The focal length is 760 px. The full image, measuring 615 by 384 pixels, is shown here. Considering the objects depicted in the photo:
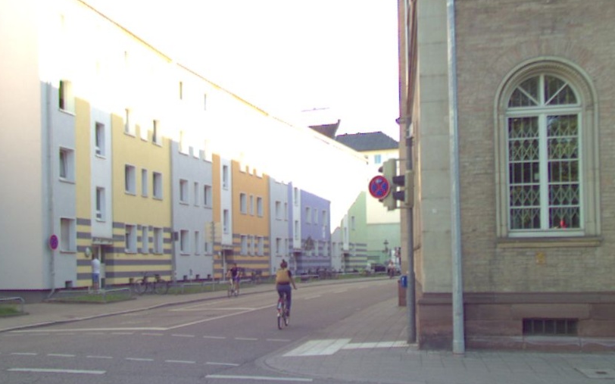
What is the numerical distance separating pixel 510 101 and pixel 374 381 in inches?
215

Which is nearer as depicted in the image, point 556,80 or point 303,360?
point 303,360

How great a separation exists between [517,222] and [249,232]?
3955cm

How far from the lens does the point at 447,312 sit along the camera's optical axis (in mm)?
12392

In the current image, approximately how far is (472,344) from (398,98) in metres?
14.1

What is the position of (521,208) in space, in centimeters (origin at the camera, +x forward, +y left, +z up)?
(1289, -346, -29)

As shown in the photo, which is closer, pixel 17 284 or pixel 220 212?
pixel 17 284

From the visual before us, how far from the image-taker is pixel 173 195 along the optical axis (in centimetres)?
4053

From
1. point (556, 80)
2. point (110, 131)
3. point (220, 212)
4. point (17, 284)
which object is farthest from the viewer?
point (220, 212)

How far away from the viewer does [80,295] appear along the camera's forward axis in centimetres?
3065

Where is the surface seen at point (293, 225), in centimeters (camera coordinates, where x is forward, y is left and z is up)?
(6123, 127, -262)

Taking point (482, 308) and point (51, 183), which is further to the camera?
point (51, 183)

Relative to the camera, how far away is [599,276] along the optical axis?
1234 centimetres

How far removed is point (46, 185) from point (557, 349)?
21.3 metres

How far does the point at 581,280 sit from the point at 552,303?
1.87 feet

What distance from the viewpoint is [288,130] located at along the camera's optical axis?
61083 mm

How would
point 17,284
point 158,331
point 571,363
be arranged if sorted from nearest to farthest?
1. point 571,363
2. point 158,331
3. point 17,284

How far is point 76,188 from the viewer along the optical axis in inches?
1196

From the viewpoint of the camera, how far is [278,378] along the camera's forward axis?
10.2 m

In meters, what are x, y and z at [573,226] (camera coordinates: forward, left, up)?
(13.31, -4.43, -0.60)

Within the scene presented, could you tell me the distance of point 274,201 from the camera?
57302 millimetres

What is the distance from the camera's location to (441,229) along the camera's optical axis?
12611mm

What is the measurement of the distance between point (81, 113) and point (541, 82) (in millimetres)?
22534
